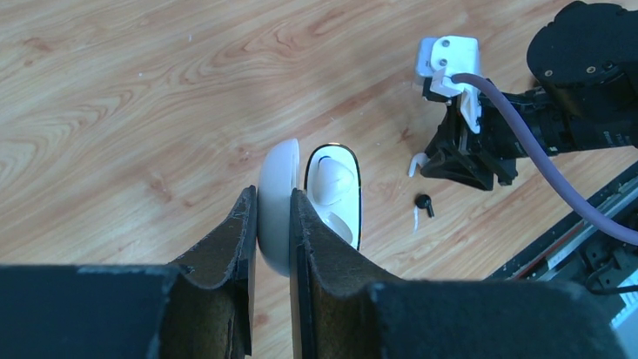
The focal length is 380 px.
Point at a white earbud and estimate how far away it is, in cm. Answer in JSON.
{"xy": [334, 176], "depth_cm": 14.7}
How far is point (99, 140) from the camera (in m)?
0.368
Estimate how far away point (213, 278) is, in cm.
6.9
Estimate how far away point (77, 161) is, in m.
0.361
